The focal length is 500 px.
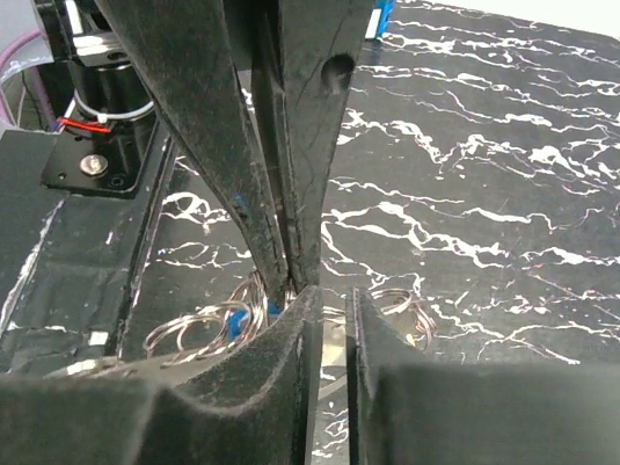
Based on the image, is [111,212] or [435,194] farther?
[435,194]

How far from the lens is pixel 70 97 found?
1.551ft

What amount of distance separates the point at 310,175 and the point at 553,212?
0.393 meters

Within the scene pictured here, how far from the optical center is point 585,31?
2.118 feet

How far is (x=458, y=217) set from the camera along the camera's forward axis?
431 mm

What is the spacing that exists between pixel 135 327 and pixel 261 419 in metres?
0.305

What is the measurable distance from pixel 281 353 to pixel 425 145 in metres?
0.416

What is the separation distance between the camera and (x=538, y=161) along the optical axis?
0.485 metres

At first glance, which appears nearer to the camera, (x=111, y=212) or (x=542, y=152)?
(x=111, y=212)

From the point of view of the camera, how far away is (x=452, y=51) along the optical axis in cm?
57.8

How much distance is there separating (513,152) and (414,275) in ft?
0.640

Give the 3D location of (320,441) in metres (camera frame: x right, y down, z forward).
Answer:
(0.007, 0.130, 0.313)

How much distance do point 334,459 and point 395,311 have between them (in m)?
0.114

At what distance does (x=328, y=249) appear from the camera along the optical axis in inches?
15.61

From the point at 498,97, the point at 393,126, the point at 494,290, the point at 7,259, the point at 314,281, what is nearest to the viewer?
the point at 314,281

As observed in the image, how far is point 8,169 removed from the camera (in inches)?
15.99

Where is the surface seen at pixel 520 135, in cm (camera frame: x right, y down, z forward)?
(22.0, -10.2, 50.5)

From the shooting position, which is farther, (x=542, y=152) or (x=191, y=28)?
(x=542, y=152)

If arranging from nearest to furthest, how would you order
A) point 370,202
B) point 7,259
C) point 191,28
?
point 191,28, point 7,259, point 370,202

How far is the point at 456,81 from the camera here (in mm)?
543

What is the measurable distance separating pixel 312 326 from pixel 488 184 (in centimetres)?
37.5

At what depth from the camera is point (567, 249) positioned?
0.424 metres

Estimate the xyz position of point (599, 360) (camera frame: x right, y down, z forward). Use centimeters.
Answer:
(22.3, 9.8, 36.4)
